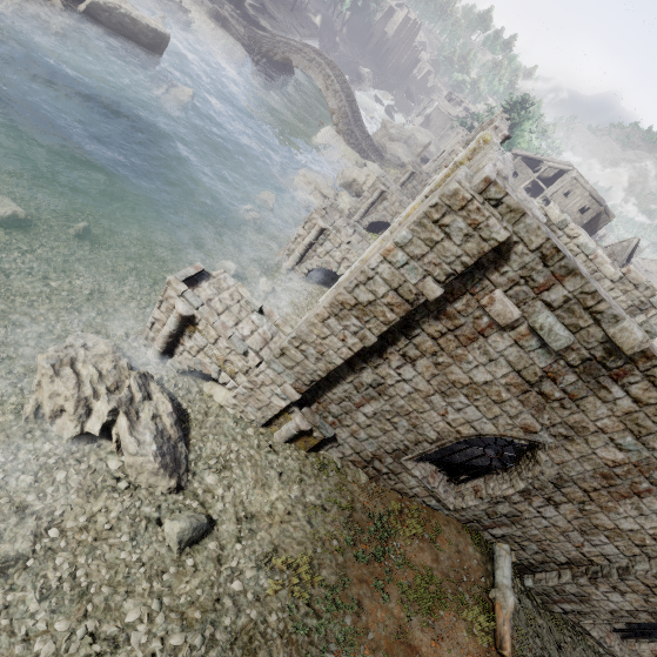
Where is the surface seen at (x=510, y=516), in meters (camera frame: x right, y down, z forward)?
(4.73, 4.90, 9.61)

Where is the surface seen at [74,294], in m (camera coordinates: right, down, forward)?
(-8.10, -1.06, 11.94)

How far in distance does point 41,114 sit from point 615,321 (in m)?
23.1

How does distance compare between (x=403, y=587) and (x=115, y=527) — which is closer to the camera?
(x=115, y=527)

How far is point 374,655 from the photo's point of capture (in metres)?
7.44

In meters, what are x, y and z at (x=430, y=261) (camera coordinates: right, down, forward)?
(1.88, -1.21, 7.01)

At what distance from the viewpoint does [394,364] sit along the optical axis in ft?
28.6

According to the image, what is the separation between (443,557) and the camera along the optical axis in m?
9.42

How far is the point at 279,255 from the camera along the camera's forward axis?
19.4m

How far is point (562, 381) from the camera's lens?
24.4ft

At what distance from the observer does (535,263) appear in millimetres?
6668

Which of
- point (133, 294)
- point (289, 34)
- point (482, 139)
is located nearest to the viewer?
point (482, 139)

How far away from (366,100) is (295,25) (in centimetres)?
1726

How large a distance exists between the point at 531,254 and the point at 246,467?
8373 millimetres

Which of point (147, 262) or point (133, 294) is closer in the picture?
point (133, 294)

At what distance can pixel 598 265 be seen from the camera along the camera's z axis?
581 inches

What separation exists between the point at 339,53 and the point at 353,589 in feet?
304

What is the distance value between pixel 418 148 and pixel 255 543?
185ft

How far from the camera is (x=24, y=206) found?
13399mm

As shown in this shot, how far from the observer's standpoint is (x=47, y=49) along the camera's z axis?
784 inches

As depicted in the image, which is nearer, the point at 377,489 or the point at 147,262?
the point at 377,489

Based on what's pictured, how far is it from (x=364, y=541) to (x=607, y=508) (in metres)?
5.60

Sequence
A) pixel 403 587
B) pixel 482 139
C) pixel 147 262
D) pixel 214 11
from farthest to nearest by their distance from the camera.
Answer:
pixel 214 11
pixel 147 262
pixel 482 139
pixel 403 587
